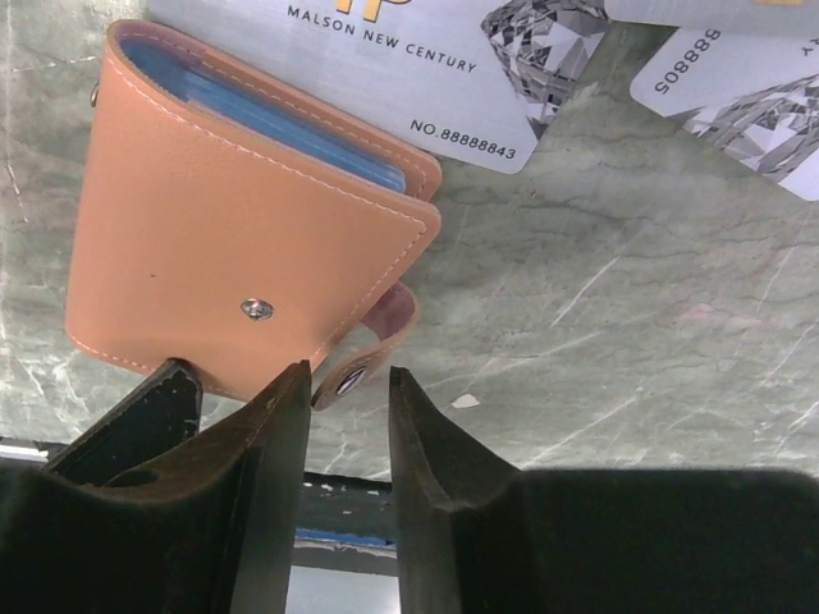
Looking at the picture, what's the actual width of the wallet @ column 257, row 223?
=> about 7.8 centimeters
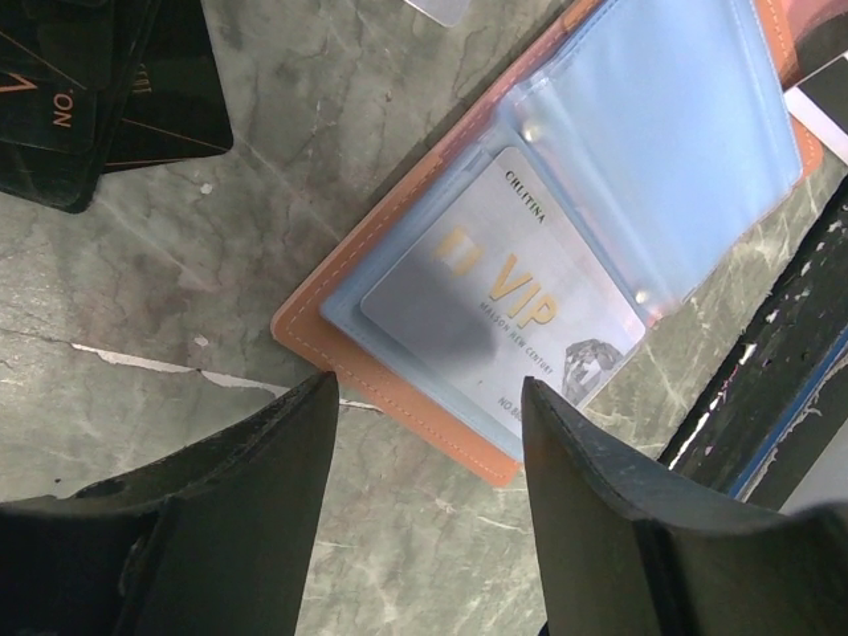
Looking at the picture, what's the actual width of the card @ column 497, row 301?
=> about 5.5 centimeters
